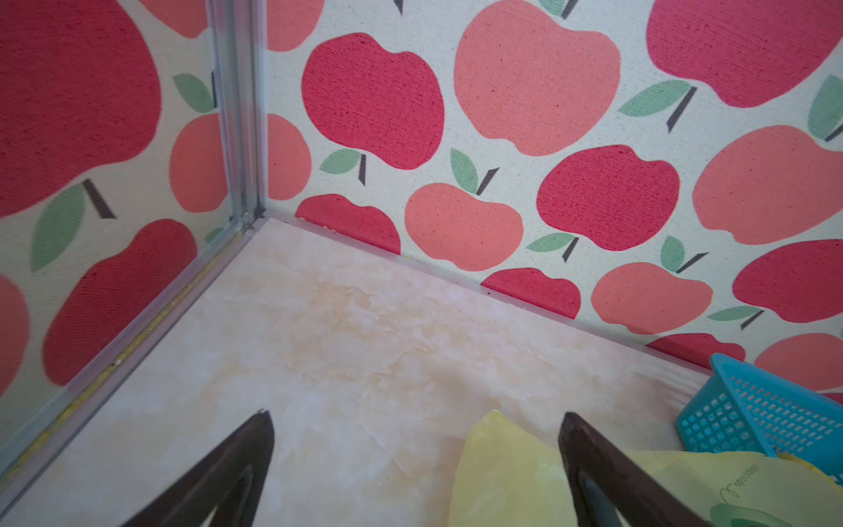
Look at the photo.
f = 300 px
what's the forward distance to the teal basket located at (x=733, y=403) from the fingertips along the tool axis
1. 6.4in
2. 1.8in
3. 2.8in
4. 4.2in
1.
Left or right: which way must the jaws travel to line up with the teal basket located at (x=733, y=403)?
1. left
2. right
2.
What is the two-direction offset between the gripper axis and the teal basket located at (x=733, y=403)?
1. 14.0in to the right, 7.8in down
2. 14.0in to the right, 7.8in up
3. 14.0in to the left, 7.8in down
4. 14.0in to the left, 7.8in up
1.
